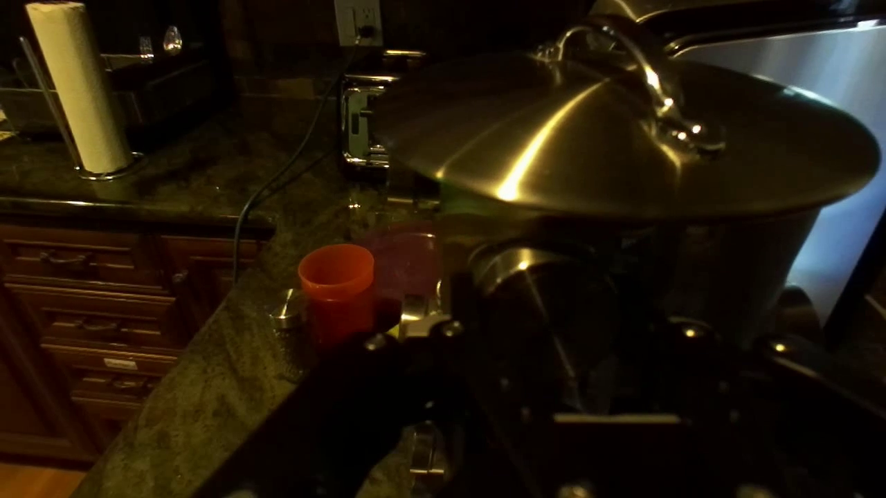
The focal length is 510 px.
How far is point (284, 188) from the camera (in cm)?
90.6
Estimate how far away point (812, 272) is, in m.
0.381
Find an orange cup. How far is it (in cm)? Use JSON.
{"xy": [336, 270], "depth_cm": 53.6}
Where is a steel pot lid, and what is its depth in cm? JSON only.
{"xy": [672, 139], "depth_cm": 14.9}
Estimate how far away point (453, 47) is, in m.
1.258
